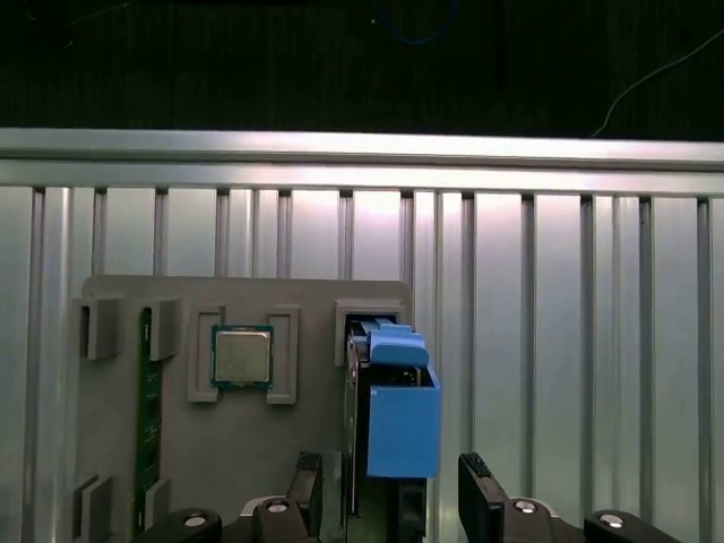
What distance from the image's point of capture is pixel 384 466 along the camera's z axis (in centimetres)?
12.9

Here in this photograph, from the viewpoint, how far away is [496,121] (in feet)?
3.513

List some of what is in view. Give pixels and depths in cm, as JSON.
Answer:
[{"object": "slatted table", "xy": [566, 341], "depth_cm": 28.9}, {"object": "grey fixture", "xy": [226, 453], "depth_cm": 27.4}]

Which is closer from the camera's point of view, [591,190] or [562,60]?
[591,190]

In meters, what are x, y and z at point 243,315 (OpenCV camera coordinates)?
(-0.072, 0.024, 0.273)

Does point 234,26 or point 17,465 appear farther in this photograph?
point 234,26

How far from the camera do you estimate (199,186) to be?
286mm

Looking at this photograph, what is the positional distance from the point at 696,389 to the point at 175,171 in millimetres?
366

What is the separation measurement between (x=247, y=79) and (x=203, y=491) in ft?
3.277

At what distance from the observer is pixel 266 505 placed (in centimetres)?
10.8

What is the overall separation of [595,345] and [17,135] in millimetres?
393

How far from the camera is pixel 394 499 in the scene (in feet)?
0.442

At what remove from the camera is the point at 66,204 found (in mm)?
281

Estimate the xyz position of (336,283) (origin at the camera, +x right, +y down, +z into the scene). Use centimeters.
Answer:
(-1.6, 0.4, 28.0)

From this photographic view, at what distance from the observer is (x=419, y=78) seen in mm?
1064

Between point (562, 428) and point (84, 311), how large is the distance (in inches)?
11.85

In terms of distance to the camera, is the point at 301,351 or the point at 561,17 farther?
the point at 561,17

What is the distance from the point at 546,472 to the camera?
0.940ft
